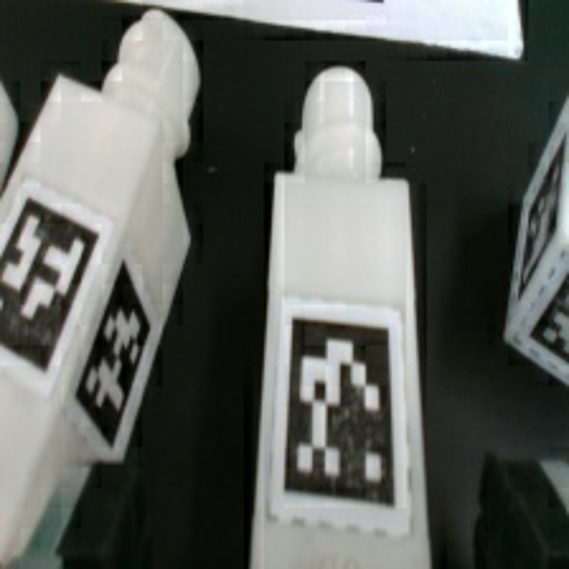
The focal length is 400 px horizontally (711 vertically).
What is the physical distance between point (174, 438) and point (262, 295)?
3.3 cm

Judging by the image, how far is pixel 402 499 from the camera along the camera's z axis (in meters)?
0.071

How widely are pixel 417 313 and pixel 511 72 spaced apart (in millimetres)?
68

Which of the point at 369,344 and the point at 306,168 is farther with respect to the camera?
the point at 306,168

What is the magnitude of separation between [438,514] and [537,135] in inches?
3.23

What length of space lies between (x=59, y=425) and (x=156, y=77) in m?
0.059

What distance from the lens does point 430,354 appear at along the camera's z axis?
112 mm

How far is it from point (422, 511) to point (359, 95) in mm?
65

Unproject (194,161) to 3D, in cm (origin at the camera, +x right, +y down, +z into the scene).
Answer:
(-3.1, -2.2, 13.3)

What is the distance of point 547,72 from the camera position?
0.464 ft

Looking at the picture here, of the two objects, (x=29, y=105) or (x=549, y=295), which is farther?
(x=29, y=105)

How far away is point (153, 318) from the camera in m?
0.110

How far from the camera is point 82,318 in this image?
8.5 centimetres

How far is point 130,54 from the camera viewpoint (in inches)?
4.54

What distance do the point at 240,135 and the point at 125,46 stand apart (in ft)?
0.124

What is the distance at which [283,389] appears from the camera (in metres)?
0.078

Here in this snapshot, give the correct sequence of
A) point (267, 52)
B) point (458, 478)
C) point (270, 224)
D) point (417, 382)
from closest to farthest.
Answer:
point (417, 382), point (458, 478), point (270, 224), point (267, 52)

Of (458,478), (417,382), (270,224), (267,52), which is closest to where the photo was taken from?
(417,382)

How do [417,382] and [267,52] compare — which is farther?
[267,52]

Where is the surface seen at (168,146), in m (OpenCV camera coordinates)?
(-0.034, -0.021, 0.114)

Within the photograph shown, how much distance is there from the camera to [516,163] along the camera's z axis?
5.12 inches

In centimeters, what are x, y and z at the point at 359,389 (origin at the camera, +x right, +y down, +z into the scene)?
(1.4, 1.2, 7.8)

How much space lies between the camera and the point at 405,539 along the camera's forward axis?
0.227ft
